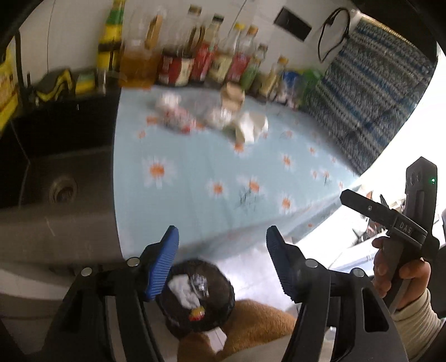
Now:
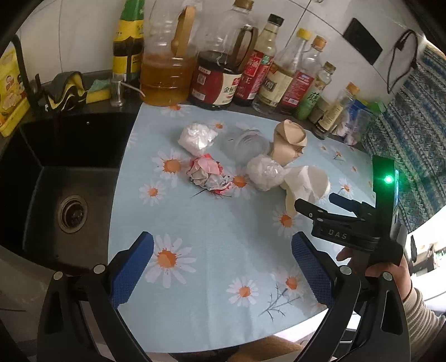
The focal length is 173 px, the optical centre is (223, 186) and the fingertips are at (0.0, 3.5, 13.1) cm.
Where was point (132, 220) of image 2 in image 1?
[130, 151]
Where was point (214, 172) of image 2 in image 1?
[183, 117]
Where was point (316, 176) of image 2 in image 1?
[256, 116]
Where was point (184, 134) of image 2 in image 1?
[159, 100]
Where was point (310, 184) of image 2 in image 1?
[252, 121]
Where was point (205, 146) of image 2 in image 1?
[174, 106]
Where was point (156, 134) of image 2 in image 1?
[137, 104]
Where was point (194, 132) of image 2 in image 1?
[166, 97]
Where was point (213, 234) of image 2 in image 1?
[188, 154]
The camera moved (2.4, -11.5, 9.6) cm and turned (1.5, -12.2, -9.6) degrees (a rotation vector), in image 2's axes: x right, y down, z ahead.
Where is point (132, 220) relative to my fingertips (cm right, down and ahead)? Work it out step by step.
Match in image 1: (130, 151)
Lens distortion: too large to triangulate
Estimated depth ≈ 19.0 cm
Right of the camera ≈ -11.3 cm
Down from the camera ≈ 4.3 cm
From the fingertips = (right, down, depth) - fingertips = (-11.3, 4.3, 19.0) - (0.0, 3.5, 13.1) = (-11.3, 0.8, 5.9) cm
Between the fingers? no
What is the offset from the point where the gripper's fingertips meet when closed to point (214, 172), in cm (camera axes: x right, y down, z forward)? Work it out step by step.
Match in image 1: (183, 117)
Lens distortion: too large to triangulate
Estimated depth ≈ 21.4 cm
Right of the camera = (x - centre x) × depth / focal length = (214 - 223) × 21.4 / 173 = -1.1 cm
Down from the camera = (y - centre y) × depth / focal length = (172 - 186) × 21.4 / 173 = -1.7 cm
From the fingertips = (right, down, depth) - fingertips = (-1.1, -1.7, 21.4) - (0.0, 3.5, 13.1) = (-1.1, -5.2, 8.3) cm
Between the fingers? no
